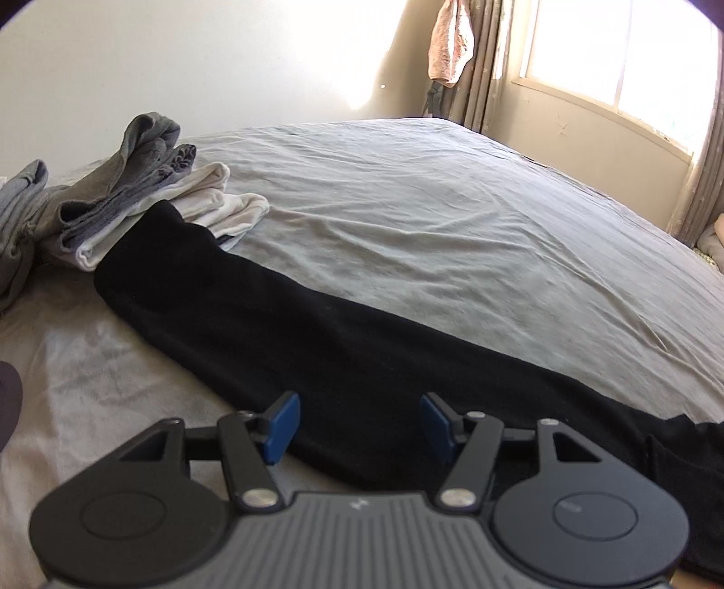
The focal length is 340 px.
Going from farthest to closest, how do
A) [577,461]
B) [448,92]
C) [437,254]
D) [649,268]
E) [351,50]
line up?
[448,92] > [351,50] > [649,268] > [437,254] > [577,461]

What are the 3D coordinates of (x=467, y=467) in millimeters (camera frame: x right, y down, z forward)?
(25, 35, 71)

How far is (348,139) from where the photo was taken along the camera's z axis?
701mm

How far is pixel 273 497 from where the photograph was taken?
6.0cm

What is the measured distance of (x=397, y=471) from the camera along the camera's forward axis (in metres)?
0.14

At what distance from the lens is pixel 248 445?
81 millimetres

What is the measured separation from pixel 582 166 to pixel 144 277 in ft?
8.07

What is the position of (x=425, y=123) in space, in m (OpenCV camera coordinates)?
(0.260, -0.782, 1.167)

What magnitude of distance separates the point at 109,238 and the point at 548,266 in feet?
1.41

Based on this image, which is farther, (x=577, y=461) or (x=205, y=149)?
(x=205, y=149)

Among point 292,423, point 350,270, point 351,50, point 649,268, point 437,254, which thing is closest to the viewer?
point 292,423

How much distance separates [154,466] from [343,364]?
13.1 cm

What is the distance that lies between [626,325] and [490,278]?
0.556 feet

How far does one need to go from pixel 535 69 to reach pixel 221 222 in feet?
8.40

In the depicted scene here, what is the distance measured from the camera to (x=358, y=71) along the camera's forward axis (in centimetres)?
155.5

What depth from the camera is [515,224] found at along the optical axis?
1.381 feet

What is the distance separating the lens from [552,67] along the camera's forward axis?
1573 mm

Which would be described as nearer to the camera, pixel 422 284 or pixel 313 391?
pixel 313 391

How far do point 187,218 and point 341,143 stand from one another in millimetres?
515

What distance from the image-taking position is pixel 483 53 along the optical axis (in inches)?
63.44

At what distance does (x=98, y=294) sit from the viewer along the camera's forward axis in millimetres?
198

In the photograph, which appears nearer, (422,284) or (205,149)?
(422,284)

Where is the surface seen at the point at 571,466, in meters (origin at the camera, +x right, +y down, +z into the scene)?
(0.050, 0.035, 0.063)
